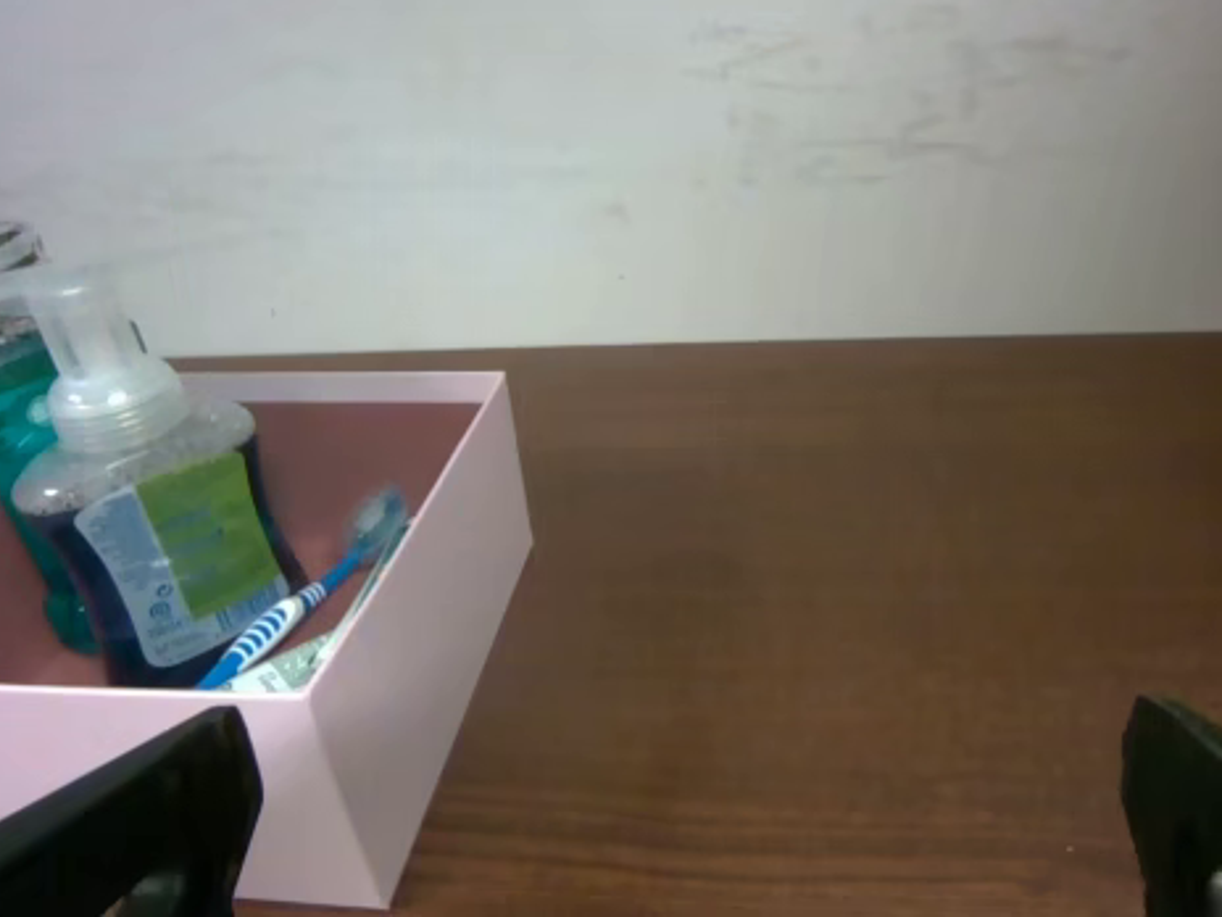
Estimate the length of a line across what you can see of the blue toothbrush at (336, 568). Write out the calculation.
Actual span ≈ 10.8 cm
Opposite edges: (236, 677), (402, 497)
Span in pixels = √((402 - 236)² + (677 - 497)²) = 245 px
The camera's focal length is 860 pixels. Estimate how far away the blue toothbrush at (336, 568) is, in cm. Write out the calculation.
Depth = focal length × actual span / span in pixels = 860 × 10.8 / 245 = 37.9 cm
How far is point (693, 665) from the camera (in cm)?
34.2
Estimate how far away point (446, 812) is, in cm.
28.7
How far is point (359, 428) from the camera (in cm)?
39.3
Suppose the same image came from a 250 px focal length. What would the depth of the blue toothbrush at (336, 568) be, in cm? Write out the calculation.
Depth = focal length × actual span / span in pixels = 250 × 10.8 / 245 = 11.0 cm
